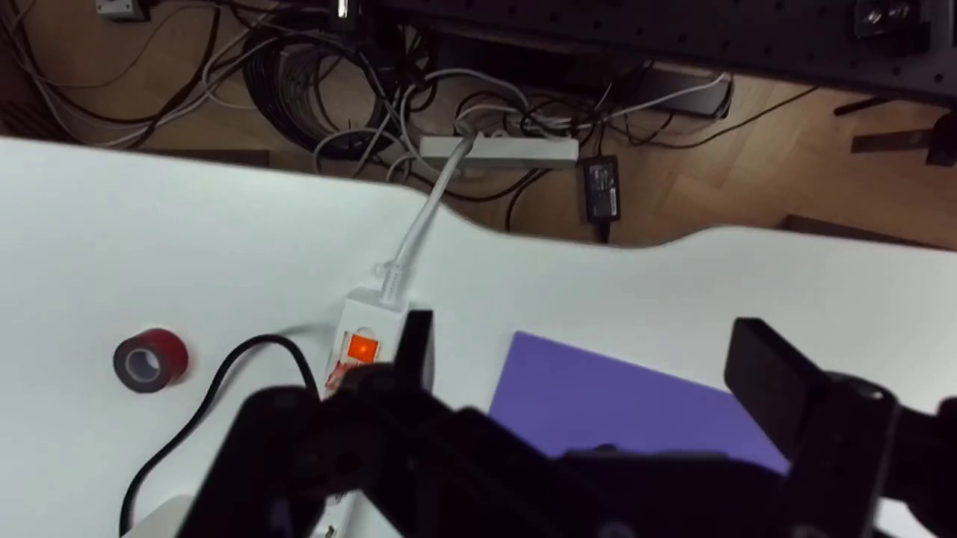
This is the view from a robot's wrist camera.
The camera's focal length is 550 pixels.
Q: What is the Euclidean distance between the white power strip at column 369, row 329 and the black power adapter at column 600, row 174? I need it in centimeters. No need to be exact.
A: 88
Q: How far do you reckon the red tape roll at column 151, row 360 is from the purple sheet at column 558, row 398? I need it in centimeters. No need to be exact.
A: 35
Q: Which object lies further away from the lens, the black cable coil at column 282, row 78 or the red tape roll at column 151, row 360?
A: black cable coil
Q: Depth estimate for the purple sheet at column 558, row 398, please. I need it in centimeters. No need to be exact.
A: 48
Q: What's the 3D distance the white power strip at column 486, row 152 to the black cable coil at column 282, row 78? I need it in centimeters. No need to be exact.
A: 49
